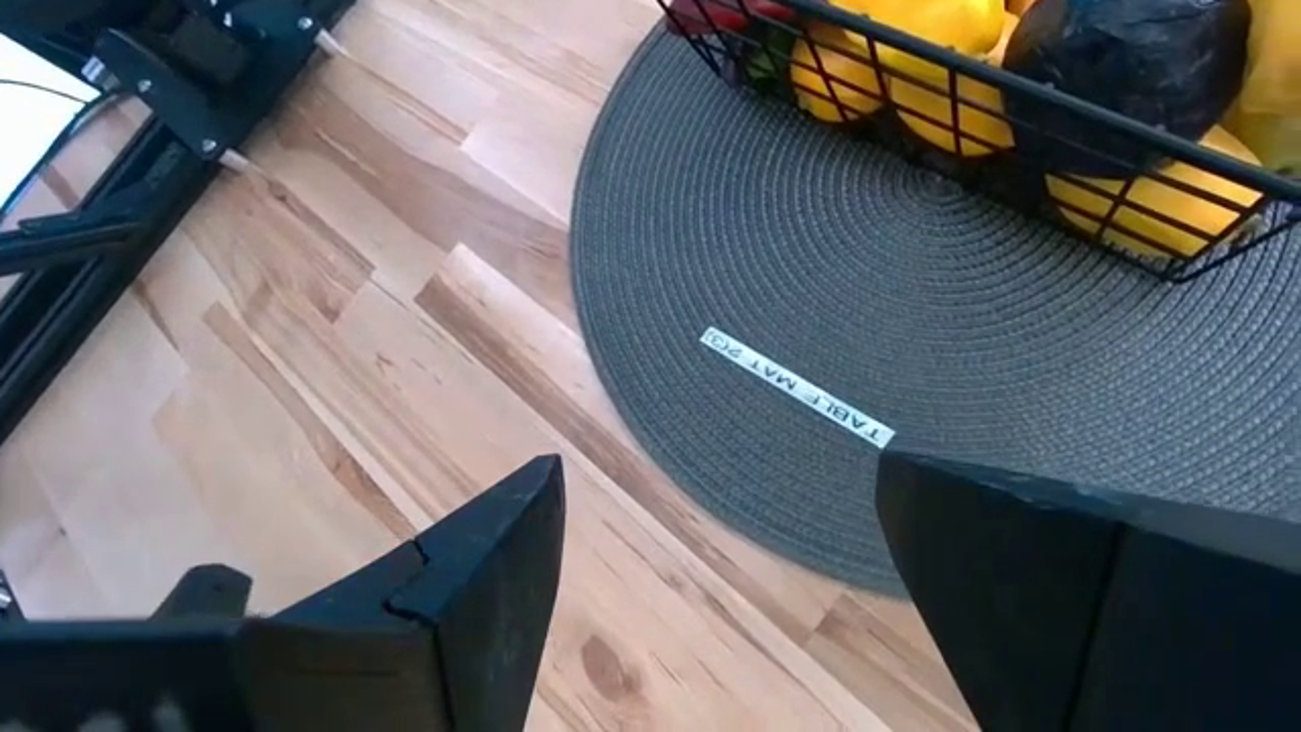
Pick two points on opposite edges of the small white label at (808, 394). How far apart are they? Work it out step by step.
Physical span ≈ 9.8 cm
Edges: (703, 333), (888, 440)
Span in the image = √((888 − 703)² + (440 − 333)²) = 214 px
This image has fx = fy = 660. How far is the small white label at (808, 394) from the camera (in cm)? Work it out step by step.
Distance from the camera = focal length × physical span ÷ span in the image = 660 × 9.8 ÷ 214 = 30.2 cm
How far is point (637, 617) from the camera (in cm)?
29.5
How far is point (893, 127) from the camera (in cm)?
30.0
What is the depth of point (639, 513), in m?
0.31
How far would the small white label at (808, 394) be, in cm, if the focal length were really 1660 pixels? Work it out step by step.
Distance from the camera = focal length × physical span ÷ span in the image = 1660 × 9.8 ÷ 214 = 76.0 cm
